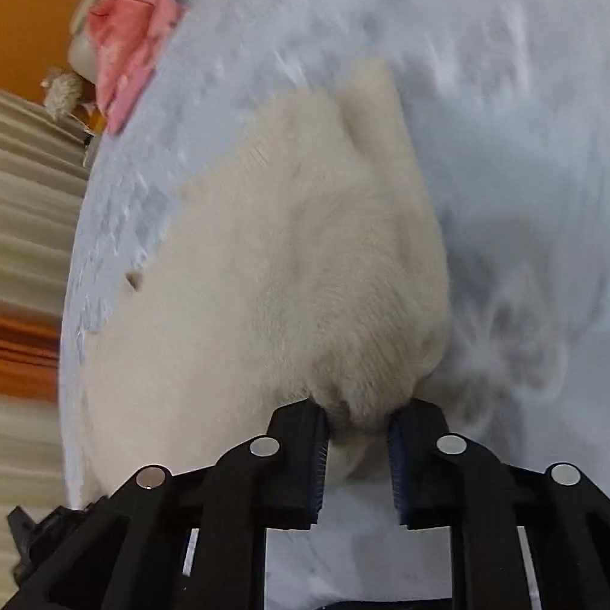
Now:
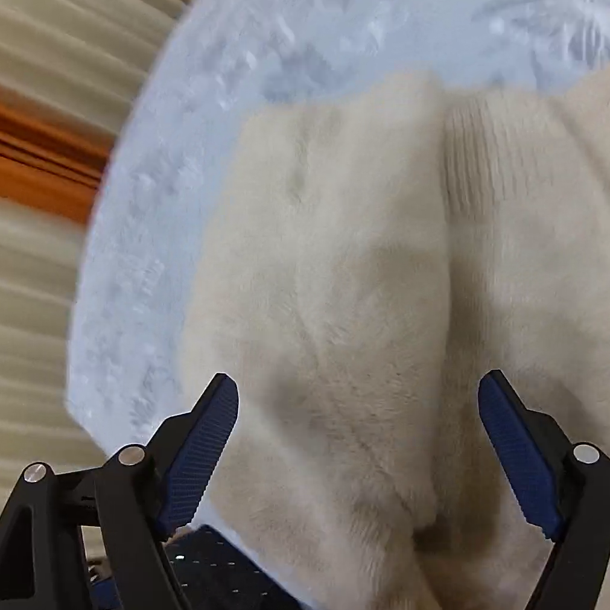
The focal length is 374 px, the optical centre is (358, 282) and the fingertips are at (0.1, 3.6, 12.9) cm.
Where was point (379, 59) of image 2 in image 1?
[184, 179]
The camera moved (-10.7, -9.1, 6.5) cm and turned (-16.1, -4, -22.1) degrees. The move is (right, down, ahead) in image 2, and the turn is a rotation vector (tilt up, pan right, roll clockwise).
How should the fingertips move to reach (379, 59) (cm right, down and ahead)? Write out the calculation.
In image 1: (184, 179)
Lens distortion: too large to triangulate
Depth by eye ≈ 25.7 cm
Right of the camera ≈ 1.7 cm
Down from the camera ≈ -17.6 cm
From the fingertips = (right, down, depth) - fingertips = (1.7, -17.6, 25.7) - (0.1, 3.6, 12.9) = (1.6, -21.2, 12.8) cm
Would closing now pinch that exact spot? no
